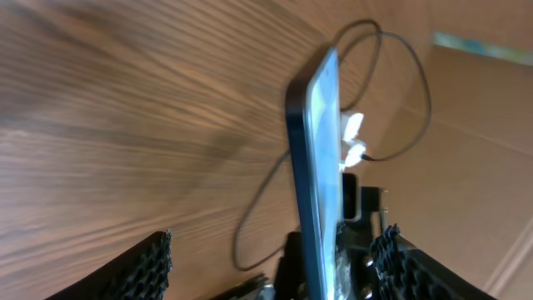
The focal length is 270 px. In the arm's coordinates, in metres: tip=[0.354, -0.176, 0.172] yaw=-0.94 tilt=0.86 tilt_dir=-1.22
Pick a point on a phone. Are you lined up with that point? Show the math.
Phone: at (311, 97)
Going straight down, the gripper lands at: (76, 89)
Offset right in the picture ≈ 0.021 m
Offset up in the picture ≈ 0.050 m, ignoring height (the point only appears below the landing spot because of the viewpoint)
Picture right, in the arm's axes = (cos(yaw), sin(yaw)) = (cos(-0.94), sin(-0.94)) = (0.590, -0.808)
Picture up, in the arm's axes = (-sin(yaw), cos(yaw)) = (0.808, 0.590)
Move = offset right · picture right + offset up · picture up = 0.021 · (0.590, -0.808) + 0.050 · (0.808, 0.590) = (0.053, 0.013) m
Goal = tip + move = (0.354, -0.176) + (0.053, 0.013) = (0.407, -0.163) m
Distance to move = √(0.053² + 0.013²) = 0.055 m
Lined up (within 0.02 m)? 0.055 ≥ 0.02, so no
